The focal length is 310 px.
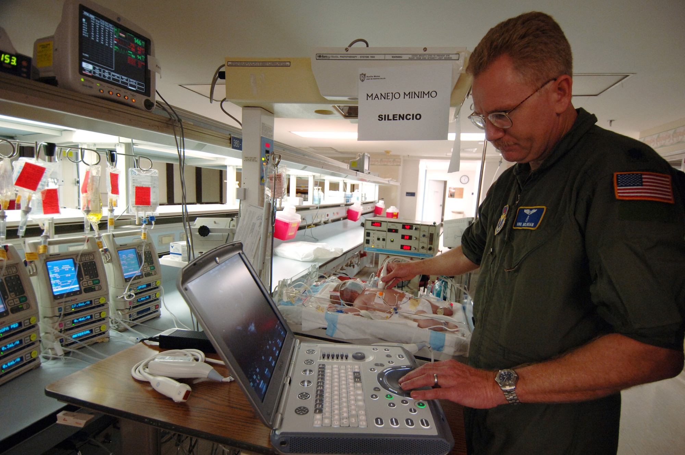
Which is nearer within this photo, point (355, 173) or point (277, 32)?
point (277, 32)

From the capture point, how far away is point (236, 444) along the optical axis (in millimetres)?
734

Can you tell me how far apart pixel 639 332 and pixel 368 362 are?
69 centimetres

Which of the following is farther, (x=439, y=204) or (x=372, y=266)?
(x=439, y=204)

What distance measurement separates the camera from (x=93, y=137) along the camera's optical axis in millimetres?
1831

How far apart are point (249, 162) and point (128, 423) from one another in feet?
3.43

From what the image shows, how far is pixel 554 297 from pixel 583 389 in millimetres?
217

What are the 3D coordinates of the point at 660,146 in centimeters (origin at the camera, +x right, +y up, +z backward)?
(475, 121, -461)

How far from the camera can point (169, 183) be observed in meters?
5.69

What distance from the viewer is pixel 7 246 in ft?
3.95

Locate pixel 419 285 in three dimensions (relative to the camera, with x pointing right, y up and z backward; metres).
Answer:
(0.58, -0.44, -2.33)

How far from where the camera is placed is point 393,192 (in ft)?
31.1

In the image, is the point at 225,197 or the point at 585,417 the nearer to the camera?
the point at 585,417

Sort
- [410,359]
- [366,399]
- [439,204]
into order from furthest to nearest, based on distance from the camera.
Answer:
[439,204], [410,359], [366,399]

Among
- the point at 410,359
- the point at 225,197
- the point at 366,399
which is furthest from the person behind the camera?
the point at 225,197

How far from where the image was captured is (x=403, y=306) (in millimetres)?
1573

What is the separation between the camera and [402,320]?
142 cm

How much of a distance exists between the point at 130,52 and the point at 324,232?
390cm

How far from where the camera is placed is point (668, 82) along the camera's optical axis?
2.93 meters

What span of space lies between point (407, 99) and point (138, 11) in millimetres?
2143

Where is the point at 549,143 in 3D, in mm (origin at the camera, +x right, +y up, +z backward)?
(609, 246, -907)

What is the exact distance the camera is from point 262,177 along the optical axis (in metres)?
1.45

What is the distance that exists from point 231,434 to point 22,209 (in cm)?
141
